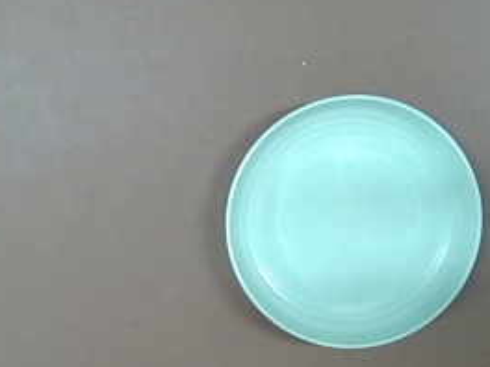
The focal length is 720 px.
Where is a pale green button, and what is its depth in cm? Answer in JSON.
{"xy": [355, 201], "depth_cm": 53.8}
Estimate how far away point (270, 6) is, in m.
0.524
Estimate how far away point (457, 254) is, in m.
0.528
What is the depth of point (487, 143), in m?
0.531
